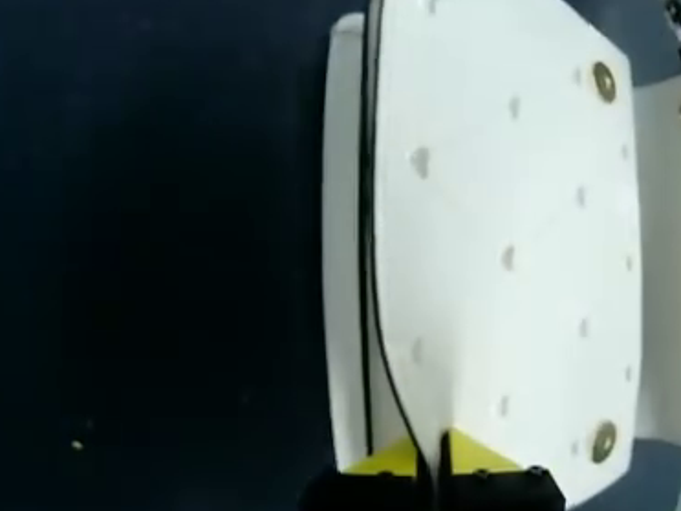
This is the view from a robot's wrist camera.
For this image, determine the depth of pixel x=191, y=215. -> Maybe 122 mm.
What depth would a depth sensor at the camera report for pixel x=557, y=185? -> 118 mm.
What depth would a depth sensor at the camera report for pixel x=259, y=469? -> Close to 122 mm.
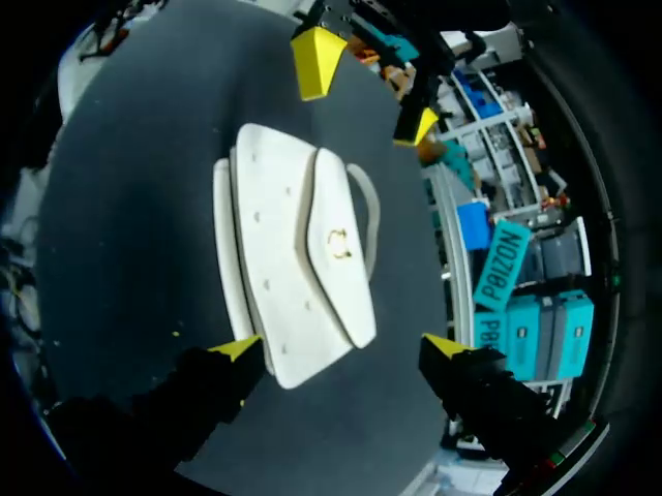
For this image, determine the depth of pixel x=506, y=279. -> Maybe 666 mm.
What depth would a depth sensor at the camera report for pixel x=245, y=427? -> 145 mm.
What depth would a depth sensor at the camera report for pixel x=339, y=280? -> Close to 181 mm.
